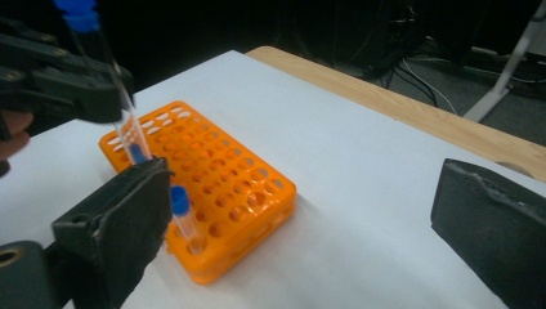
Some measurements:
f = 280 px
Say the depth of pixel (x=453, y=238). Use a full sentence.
Pixel (x=453, y=238) is at a depth of 79 mm.

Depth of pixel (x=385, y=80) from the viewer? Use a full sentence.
The range from the camera to pixel (x=385, y=80) is 1668 mm.

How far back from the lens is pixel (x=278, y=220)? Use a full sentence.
The range from the camera to pixel (x=278, y=220) is 280 mm.

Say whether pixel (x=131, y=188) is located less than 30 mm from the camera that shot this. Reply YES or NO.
NO

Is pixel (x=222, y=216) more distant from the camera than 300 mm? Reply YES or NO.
NO

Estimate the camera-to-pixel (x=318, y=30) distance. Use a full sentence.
In camera coordinates, pixel (x=318, y=30) has a depth of 1527 mm.

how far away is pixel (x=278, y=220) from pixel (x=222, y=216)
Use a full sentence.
From pixel (x=222, y=216) to pixel (x=278, y=220) it is 59 mm.

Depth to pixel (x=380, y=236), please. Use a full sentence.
The distance between the lens and pixel (x=380, y=236) is 281 mm.

